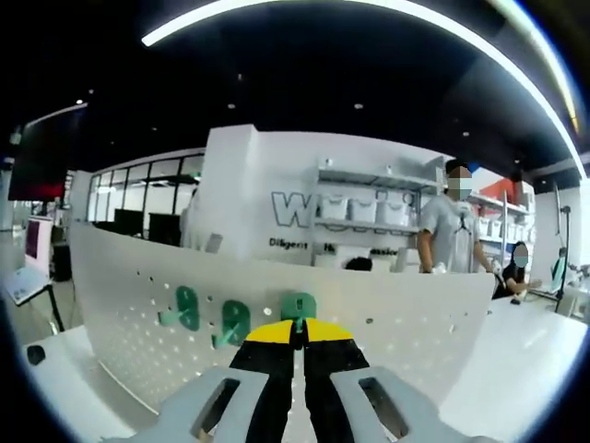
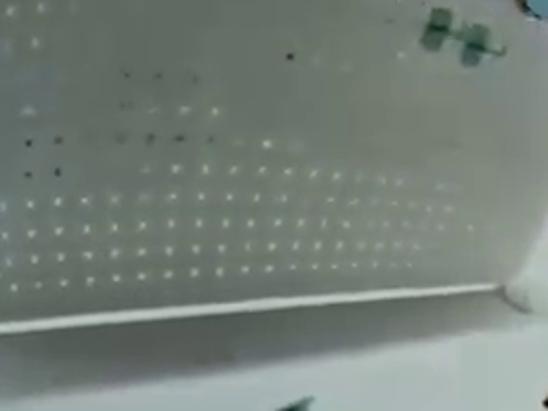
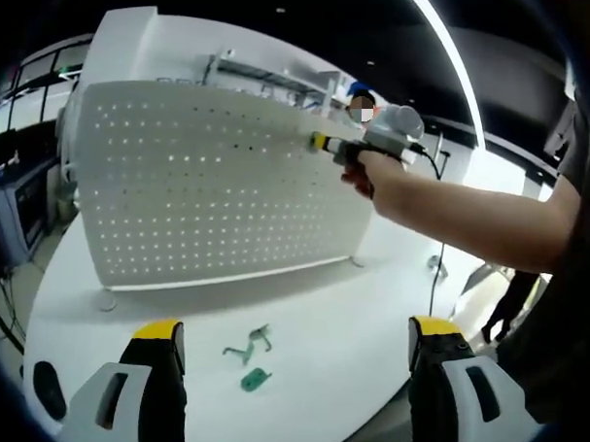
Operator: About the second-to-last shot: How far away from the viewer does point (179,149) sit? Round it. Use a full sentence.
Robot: The distance from the camera to point (179,149) is 0.4 m.
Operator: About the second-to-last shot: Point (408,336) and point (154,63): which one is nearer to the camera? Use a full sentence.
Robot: Looking at point (408,336) and point (154,63), what sits nearer the lens is point (154,63).
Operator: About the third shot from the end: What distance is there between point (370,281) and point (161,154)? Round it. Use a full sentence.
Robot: Point (370,281) and point (161,154) sit about 4.8 m from each other.
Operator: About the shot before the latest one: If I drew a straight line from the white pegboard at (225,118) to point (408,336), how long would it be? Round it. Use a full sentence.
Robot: The direct distance between the white pegboard at (225,118) and point (408,336) works out to 0.3 m.
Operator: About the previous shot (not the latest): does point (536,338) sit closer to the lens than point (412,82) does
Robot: no
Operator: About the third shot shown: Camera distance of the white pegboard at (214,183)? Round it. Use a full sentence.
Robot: The white pegboard at (214,183) sits 0.3 m from the camera.
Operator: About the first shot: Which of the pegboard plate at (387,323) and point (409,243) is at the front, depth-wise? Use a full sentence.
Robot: Of the pegboard plate at (387,323) and point (409,243), the camera is closer to the pegboard plate at (387,323).
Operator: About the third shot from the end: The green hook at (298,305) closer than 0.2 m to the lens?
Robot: yes
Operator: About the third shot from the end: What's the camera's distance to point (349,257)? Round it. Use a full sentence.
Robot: Point (349,257) lies at roughly 2.2 m from the camera.
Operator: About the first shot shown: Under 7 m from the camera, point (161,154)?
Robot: yes
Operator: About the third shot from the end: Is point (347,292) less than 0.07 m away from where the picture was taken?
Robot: no
